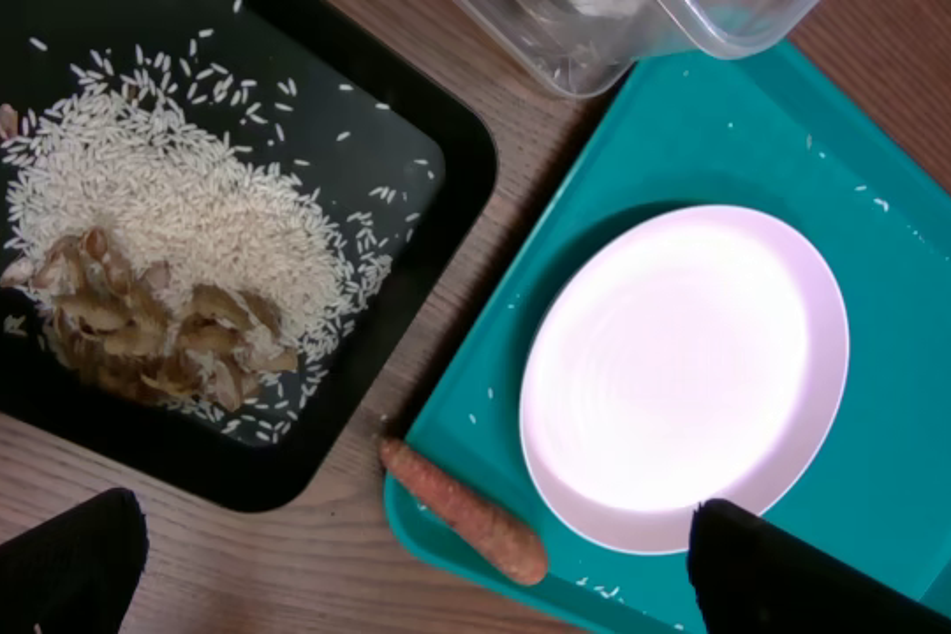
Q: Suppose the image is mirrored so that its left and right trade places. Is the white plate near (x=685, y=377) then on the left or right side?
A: left
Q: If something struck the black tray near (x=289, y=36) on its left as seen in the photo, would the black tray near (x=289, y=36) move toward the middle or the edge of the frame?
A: the middle
